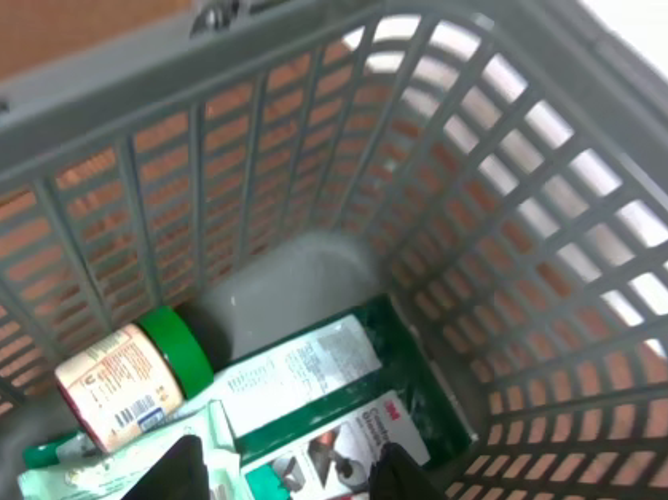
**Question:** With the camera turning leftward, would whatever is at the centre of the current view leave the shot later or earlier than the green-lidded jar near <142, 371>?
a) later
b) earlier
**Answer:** b) earlier

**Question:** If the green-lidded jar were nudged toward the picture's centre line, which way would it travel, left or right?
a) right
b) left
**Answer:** a) right

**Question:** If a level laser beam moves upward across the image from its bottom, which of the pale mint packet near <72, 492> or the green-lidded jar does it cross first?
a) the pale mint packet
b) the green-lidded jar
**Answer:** a) the pale mint packet

